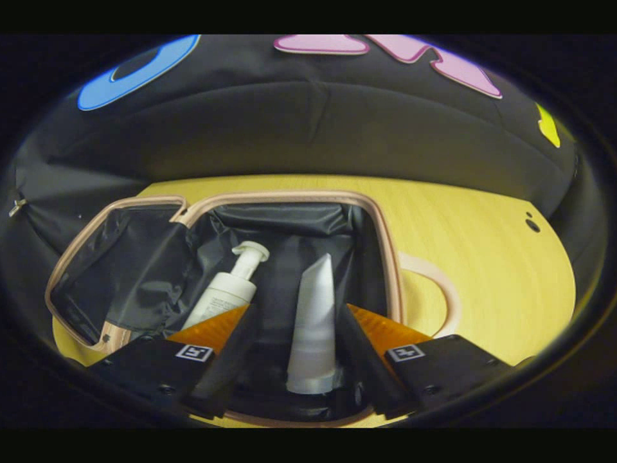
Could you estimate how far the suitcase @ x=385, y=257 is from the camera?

173 millimeters.

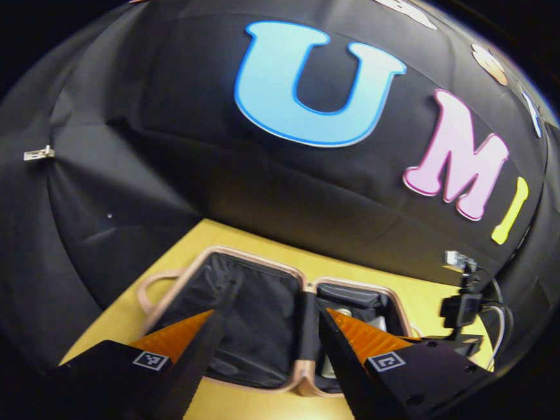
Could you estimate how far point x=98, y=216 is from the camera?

421 millimeters.

